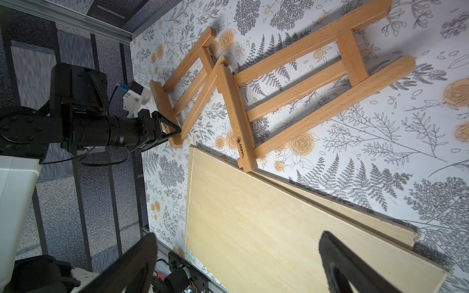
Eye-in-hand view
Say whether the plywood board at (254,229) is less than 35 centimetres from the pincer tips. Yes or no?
yes
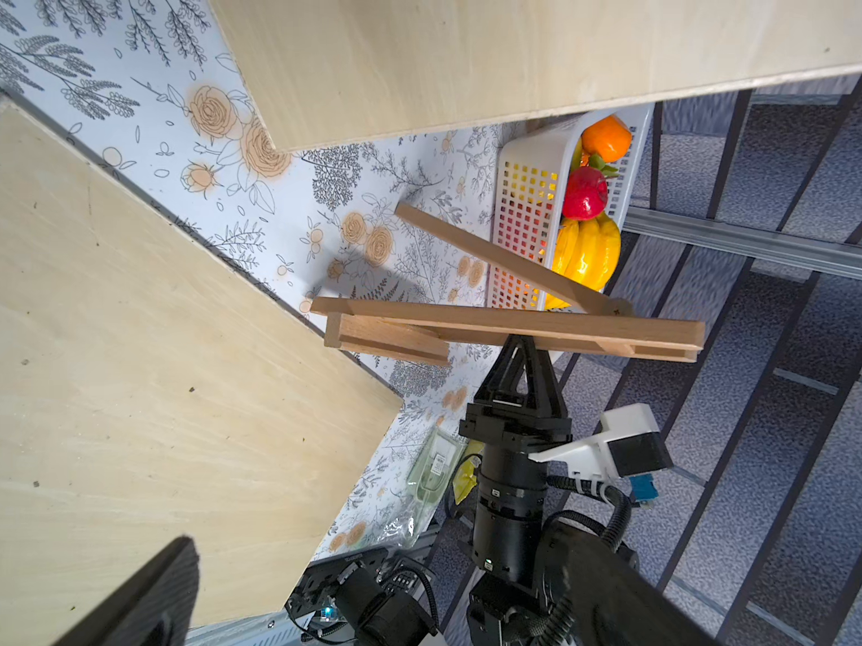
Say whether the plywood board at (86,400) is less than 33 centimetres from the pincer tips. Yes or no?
yes
